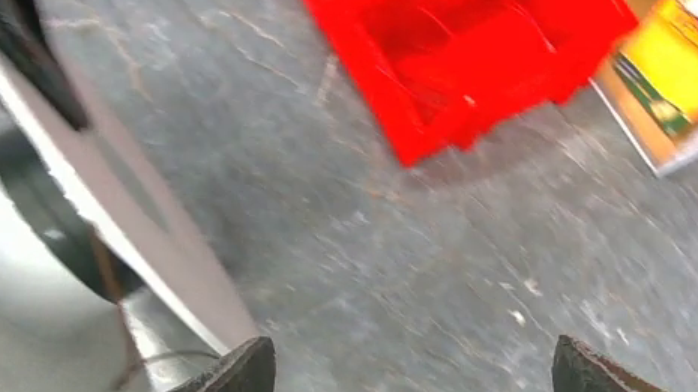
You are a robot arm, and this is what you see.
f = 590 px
Q: tool tip to the glossy red plastic bin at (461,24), distance please
No need to be exact.
A: ~0.38 meters
